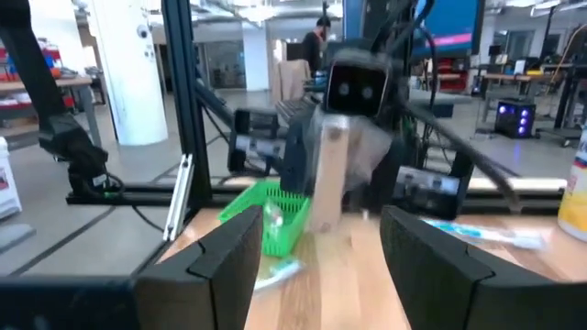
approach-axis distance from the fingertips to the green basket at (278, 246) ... 249mm
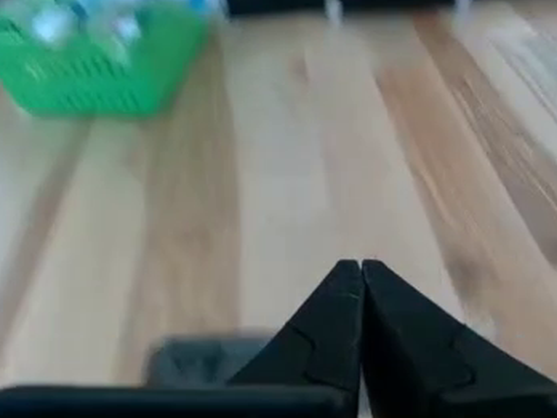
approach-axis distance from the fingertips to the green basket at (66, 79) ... 205mm
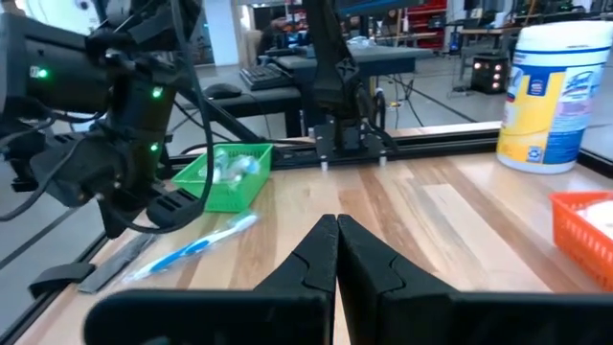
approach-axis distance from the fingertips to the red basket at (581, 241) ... 158mm
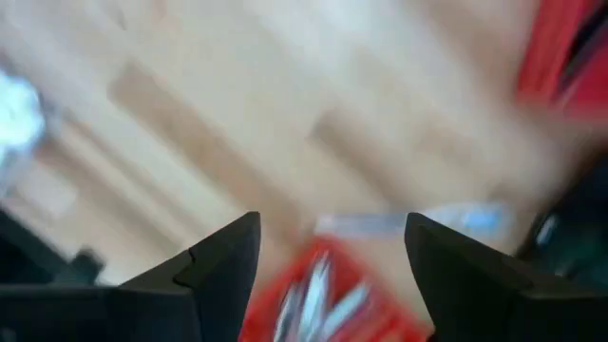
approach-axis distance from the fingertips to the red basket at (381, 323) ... 122mm
